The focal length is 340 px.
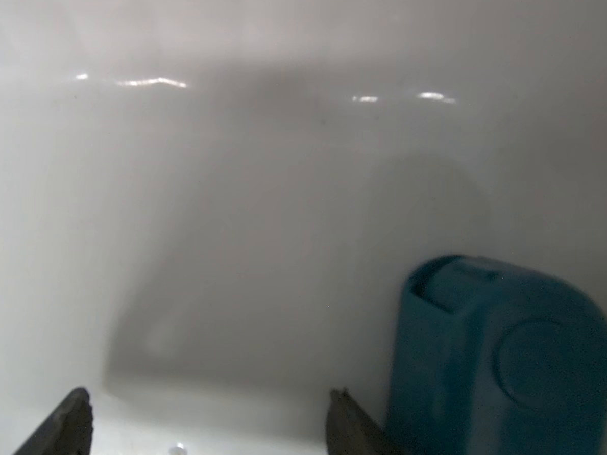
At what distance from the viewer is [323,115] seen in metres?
0.091

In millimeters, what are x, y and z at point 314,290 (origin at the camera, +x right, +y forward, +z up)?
(2, 97, -16)

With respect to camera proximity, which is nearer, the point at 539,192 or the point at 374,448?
the point at 374,448

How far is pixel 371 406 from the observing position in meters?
0.103

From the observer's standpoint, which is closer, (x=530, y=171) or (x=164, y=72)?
(x=164, y=72)

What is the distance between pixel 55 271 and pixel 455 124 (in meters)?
0.113

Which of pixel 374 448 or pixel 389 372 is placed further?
pixel 389 372

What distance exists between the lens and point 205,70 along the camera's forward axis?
8.5 cm

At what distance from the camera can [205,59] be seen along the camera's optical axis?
8.4 cm

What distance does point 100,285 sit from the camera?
87 mm

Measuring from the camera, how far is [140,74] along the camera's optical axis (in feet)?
0.270

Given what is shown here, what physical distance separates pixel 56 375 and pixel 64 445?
0.095ft

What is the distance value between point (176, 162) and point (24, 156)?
0.043m

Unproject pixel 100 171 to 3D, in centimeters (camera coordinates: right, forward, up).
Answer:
(-5.5, 8.3, 1.4)

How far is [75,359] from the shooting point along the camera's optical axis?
0.088m

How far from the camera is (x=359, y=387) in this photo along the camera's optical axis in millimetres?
102

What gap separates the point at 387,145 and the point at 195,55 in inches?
2.11

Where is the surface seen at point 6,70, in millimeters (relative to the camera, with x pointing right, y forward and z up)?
(-80, 75, 40)

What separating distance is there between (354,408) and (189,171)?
0.069 meters

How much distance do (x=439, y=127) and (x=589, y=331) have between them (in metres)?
0.048

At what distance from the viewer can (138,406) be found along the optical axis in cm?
9.3
